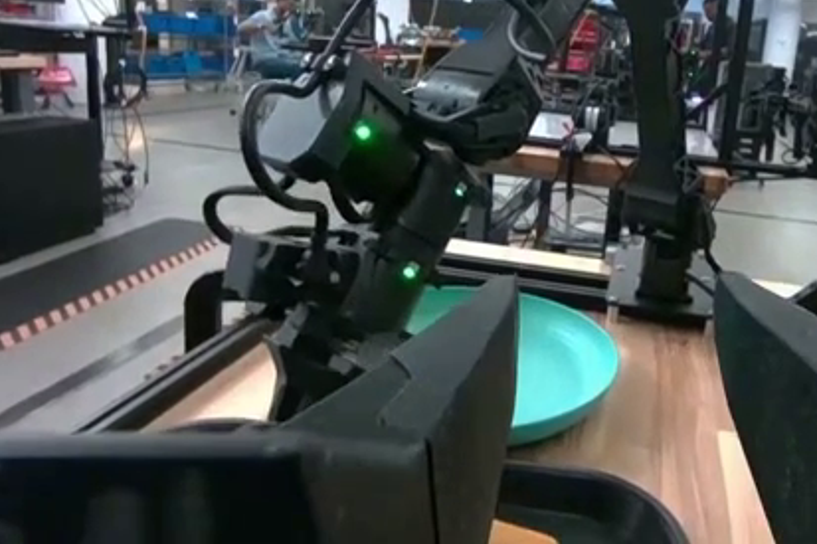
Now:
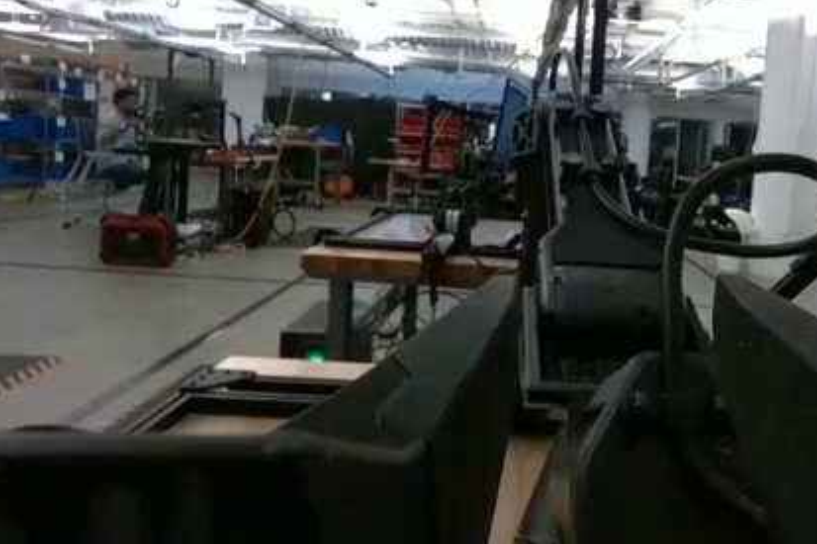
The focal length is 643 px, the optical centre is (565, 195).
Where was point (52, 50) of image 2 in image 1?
out of view
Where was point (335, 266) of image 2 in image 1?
hidden
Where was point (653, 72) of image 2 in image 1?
out of view
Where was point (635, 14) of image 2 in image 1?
out of view
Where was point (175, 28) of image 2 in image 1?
out of view
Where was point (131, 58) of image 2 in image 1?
out of view
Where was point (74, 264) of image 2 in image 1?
hidden
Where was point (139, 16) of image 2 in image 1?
out of view
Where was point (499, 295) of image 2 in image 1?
on the gripper
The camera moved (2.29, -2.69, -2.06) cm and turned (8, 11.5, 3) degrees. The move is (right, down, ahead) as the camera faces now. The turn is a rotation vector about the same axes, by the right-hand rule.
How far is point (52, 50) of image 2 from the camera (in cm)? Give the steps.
Match in image 1: out of view, so can't triangulate
Estimated depth ≈ 523.0 cm
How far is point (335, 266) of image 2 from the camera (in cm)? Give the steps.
Match in image 1: hidden, so can't triangulate
Estimated depth ≈ 166.8 cm
